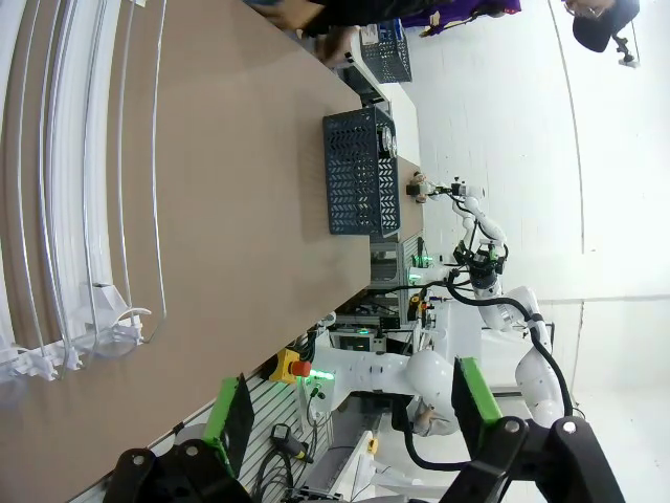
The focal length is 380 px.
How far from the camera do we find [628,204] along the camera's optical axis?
3285 millimetres

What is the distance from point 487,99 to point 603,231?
197.0cm

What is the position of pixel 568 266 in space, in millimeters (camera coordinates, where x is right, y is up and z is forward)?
(2577, -103, 3651)

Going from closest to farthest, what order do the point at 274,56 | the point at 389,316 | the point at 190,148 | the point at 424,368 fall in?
the point at 190,148
the point at 274,56
the point at 424,368
the point at 389,316

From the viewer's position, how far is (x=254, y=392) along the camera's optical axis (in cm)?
80.4

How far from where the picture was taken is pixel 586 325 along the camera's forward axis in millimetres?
3605

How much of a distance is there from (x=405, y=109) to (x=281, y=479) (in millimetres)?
2596

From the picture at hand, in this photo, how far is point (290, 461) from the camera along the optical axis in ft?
3.056

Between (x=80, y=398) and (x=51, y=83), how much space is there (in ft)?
0.930

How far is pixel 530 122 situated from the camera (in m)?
3.646

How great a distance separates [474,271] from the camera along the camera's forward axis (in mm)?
1043

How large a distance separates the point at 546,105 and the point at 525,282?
2011mm

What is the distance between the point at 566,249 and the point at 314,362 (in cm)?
370.8

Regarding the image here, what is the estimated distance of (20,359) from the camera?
219mm

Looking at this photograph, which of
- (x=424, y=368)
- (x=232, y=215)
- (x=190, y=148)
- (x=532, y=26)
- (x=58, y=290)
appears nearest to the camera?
(x=58, y=290)

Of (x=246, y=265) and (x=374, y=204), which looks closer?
(x=246, y=265)

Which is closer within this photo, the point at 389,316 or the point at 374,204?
the point at 374,204

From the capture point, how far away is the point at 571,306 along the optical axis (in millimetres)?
3673

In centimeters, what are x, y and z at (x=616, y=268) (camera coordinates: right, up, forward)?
(311.7, -12.7, 341.3)

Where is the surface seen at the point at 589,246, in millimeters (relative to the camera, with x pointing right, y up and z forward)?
(2796, 116, 3528)

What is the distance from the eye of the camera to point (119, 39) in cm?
30.7

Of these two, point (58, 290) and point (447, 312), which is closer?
point (58, 290)

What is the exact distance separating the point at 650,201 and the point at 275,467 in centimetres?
447.3
